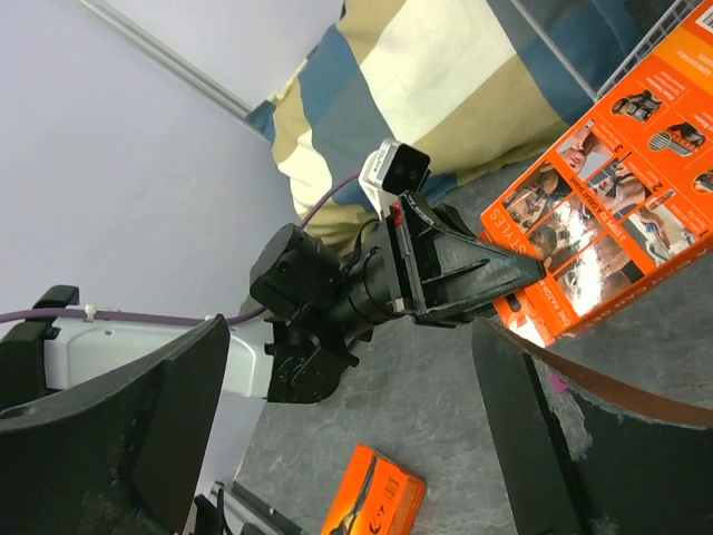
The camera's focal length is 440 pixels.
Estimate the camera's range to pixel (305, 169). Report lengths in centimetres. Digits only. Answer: 78.2
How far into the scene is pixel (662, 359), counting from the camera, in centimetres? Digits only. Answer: 30.5
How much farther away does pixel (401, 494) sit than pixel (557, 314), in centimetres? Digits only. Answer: 15.3
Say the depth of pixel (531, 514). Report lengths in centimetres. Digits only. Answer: 10.1
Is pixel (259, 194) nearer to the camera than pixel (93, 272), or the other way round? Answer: pixel (93, 272)
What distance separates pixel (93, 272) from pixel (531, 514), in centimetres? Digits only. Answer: 85.5
